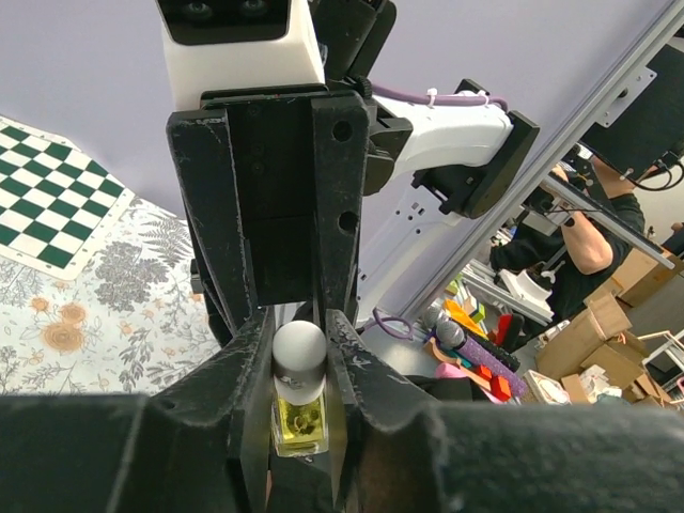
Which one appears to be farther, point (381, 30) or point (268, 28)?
point (381, 30)

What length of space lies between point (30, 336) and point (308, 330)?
509 mm

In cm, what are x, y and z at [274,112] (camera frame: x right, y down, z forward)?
(-2.5, -5.3, 16.9)

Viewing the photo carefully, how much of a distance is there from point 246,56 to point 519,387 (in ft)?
3.244

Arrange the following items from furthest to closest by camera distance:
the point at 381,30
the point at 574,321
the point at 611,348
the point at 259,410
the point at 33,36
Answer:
the point at 574,321, the point at 611,348, the point at 33,36, the point at 381,30, the point at 259,410

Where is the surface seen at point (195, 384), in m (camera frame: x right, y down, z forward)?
(-0.027, 0.024, 0.082)

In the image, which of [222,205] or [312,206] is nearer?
[222,205]

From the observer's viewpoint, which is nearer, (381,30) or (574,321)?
(381,30)

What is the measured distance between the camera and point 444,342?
97.5 cm

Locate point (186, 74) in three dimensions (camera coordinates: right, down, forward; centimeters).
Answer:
(-5.8, -6.8, 16.7)

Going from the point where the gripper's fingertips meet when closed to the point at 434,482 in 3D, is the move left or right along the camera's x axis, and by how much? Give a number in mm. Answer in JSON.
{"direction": "right", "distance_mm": 20}

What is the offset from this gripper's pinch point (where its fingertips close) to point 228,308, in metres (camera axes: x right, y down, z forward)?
(-0.027, -0.001, 0.016)

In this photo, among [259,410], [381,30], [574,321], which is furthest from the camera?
[574,321]

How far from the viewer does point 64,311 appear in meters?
0.543

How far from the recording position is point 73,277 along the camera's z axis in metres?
0.591

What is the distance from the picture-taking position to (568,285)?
153.5 cm

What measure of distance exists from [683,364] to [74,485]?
4.605m

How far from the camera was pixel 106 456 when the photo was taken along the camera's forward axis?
30mm

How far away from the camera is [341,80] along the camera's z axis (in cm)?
24.8

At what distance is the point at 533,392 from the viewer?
8.906 ft

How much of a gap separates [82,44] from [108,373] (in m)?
0.557

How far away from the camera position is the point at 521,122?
46.5cm

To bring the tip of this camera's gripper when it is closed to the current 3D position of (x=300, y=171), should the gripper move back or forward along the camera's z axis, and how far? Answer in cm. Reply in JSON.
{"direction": "forward", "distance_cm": 3.6}

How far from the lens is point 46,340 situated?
0.498 m

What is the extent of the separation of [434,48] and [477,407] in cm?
79.9

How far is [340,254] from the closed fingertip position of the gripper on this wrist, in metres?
0.034

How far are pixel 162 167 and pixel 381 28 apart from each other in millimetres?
670
